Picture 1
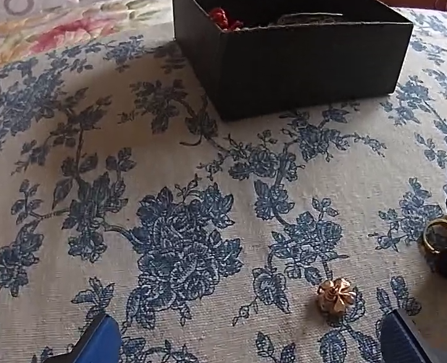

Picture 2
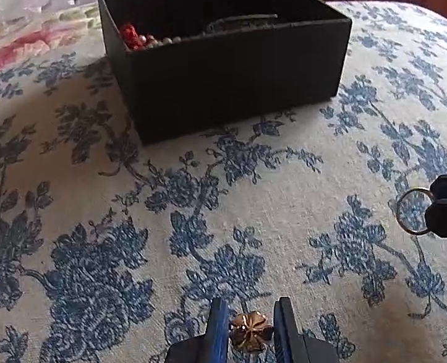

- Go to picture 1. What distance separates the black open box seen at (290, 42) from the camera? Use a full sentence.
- The camera sees the black open box seen at (290, 42) at a depth of 19.1 centimetres.
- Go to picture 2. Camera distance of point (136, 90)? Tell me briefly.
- From the lens, point (136, 90) is about 17.6 centimetres away.
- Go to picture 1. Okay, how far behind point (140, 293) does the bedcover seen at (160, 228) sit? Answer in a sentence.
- The depth of the bedcover seen at (160, 228) minus the depth of point (140, 293) comes out to 2.3 centimetres.
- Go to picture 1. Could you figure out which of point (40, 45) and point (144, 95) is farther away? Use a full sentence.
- Of point (40, 45) and point (144, 95), the camera is farther from point (40, 45).
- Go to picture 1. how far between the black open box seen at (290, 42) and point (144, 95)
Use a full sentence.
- In the real scene, the black open box seen at (290, 42) and point (144, 95) are separated by 10.2 centimetres, point to point.
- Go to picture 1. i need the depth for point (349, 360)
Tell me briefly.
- The distance from the camera to point (349, 360) is 12.2 centimetres.
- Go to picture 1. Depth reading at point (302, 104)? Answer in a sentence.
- The distance from the camera to point (302, 104) comes out to 22.6 centimetres.
